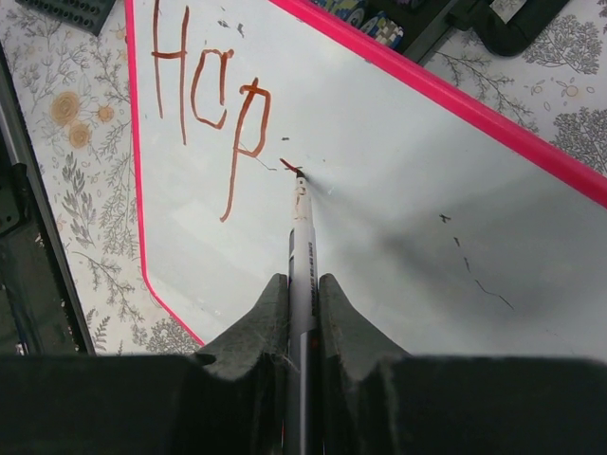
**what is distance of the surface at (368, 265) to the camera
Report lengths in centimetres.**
18.3 centimetres

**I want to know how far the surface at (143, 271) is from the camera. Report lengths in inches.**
14.4 inches

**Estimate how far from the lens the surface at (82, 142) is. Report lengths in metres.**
0.453 metres

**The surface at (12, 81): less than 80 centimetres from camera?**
yes

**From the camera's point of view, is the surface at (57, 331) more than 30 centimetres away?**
yes

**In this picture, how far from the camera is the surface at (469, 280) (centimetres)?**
15.3 centimetres

